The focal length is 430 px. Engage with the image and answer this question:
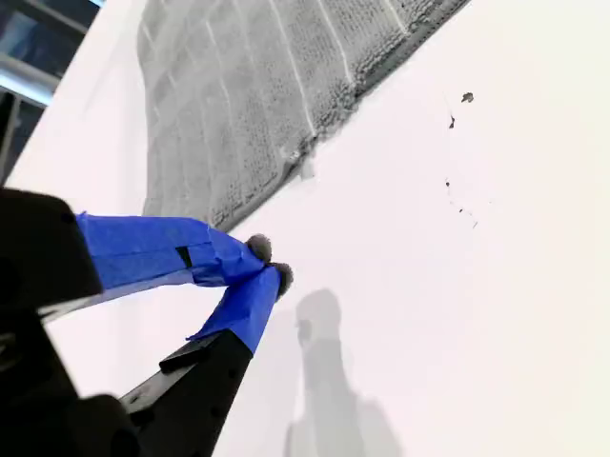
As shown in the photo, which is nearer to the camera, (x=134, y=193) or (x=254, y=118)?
(x=254, y=118)

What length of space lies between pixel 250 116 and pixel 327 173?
7.6cm

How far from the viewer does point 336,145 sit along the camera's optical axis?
167mm

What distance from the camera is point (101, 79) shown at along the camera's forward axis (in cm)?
50.2

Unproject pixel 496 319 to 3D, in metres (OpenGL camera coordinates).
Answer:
(0.046, -0.023, -0.106)

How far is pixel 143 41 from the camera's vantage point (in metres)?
0.413

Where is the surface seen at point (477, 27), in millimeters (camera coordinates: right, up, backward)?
(53, 62, -134)

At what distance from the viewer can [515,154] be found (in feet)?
0.375

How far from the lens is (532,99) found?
4.53 inches

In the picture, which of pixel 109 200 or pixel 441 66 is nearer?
pixel 441 66

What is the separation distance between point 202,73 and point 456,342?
0.789 ft

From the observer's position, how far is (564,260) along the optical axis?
99 mm

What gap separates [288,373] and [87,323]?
217 mm

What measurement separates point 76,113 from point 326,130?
501 mm

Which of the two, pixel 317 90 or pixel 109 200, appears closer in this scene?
pixel 317 90

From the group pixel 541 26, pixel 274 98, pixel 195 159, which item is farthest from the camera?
pixel 195 159

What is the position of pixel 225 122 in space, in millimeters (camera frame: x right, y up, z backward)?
(-46, 59, -239)

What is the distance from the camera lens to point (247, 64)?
0.783ft

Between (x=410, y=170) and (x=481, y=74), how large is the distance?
0.034 m

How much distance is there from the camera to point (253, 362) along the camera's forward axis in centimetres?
16.7

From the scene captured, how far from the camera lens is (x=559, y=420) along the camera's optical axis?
92 mm

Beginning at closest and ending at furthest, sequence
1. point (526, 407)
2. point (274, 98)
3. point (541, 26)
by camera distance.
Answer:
point (526, 407), point (541, 26), point (274, 98)

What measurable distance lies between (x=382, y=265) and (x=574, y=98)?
6.7cm
